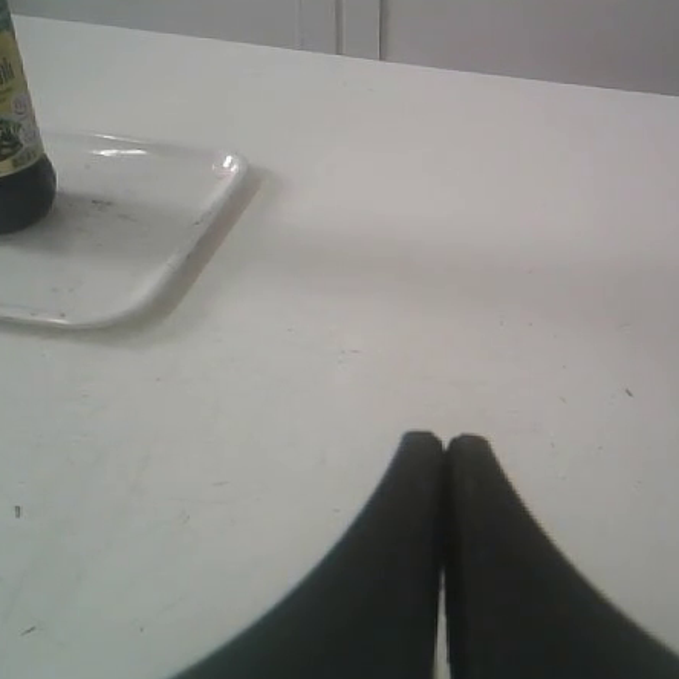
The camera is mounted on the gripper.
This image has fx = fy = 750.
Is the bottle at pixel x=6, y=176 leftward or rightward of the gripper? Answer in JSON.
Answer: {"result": "left"}
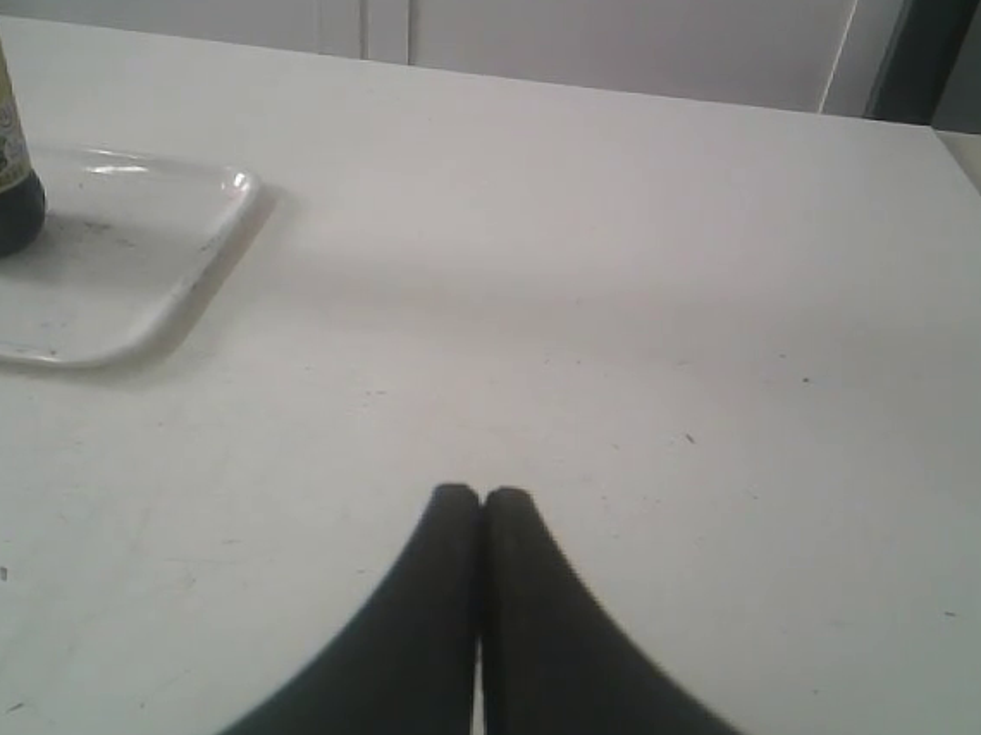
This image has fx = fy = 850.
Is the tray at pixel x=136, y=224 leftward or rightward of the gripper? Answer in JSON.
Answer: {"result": "left"}
